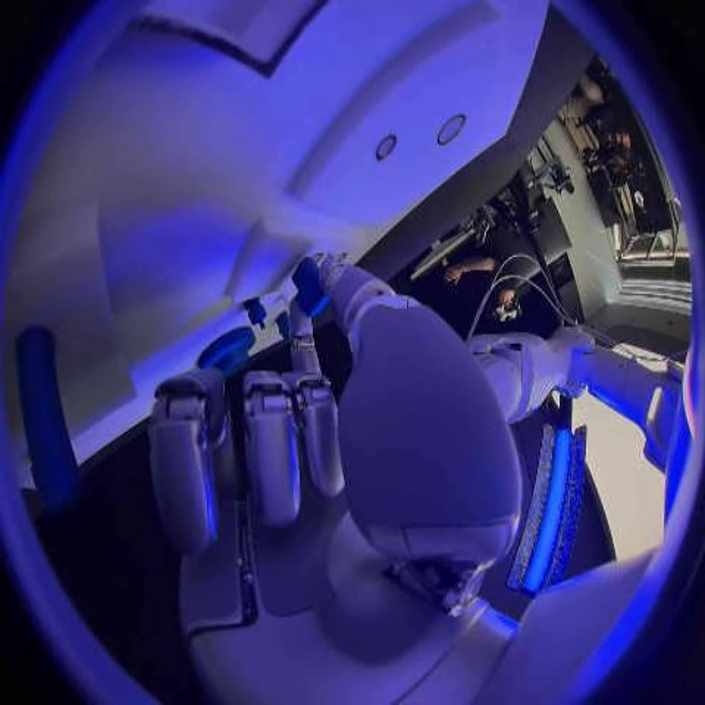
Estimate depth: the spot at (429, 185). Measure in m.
0.144 metres
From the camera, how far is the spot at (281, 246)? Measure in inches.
4.0 inches
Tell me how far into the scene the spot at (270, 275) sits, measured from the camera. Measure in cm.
11.8 centimetres
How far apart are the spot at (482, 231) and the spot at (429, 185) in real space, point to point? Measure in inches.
50.8 inches
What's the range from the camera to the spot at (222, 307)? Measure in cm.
11.9 centimetres
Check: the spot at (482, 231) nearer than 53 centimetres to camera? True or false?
False
